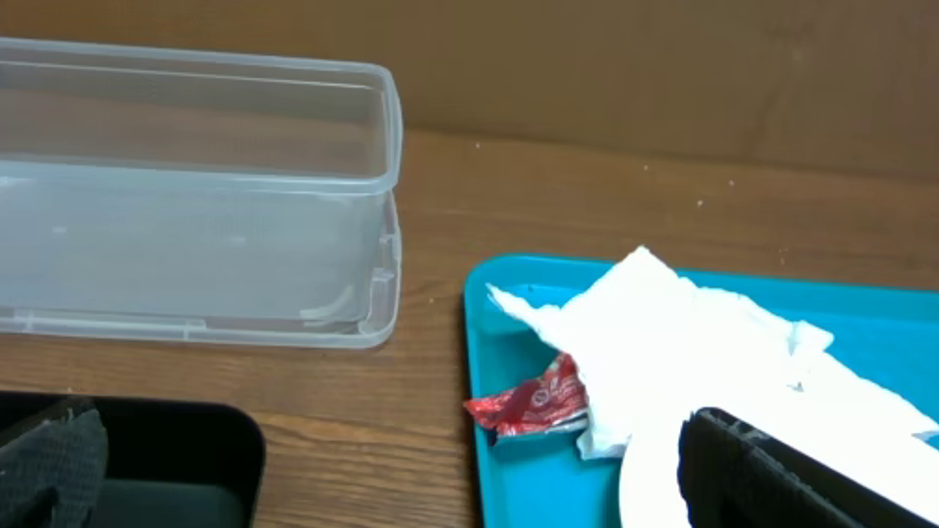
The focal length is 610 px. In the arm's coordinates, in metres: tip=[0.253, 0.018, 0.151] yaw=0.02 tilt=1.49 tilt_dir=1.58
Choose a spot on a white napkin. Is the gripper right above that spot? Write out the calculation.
White napkin: pixel (668, 343)
Where the gripper would land: below the image
Offset right in the image ≈ 0.166 m
Offset up in the image ≈ 0.187 m
Image right, in the arm's axes = (cos(yaw), sin(yaw)) = (cos(0.02), sin(0.02)) = (1.000, 0.020)
Image up, in the arm's axes = (-sin(yaw), cos(yaw)) = (-0.020, 1.000)
Move = offset right × image right + offset up × image up = 0.166 × (1.000, 0.020) + 0.187 × (-0.020, 1.000) = (0.162, 0.190) m
Goal = tip + move = (0.253, 0.018) + (0.162, 0.190) = (0.415, 0.208) m
Length of the move = √(0.162² + 0.190²) = 0.250 m
Lined up (within 0.02 m)? 0.250 ≥ 0.02, so no
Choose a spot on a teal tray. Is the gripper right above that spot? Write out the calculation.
Teal tray: pixel (912, 335)
Where the gripper would land: below the image
Offset right in the image ≈ 0.352 m
Offset up in the image ≈ 0.229 m
Image right, in the arm's axes = (cos(yaw), sin(yaw)) = (cos(0.02), sin(0.02)) = (1.000, 0.020)
Image up, in the arm's axes = (-sin(yaw), cos(yaw)) = (-0.020, 1.000)
Move = offset right × image right + offset up × image up = 0.352 × (1.000, 0.020) + 0.229 × (-0.020, 1.000) = (0.347, 0.236) m
Goal = tip + move = (0.253, 0.018) + (0.347, 0.236) = (0.600, 0.254) m
Length of the move = √(0.347² + 0.236²) = 0.420 m
Lined up (within 0.02 m)? 0.420 ≥ 0.02, so no
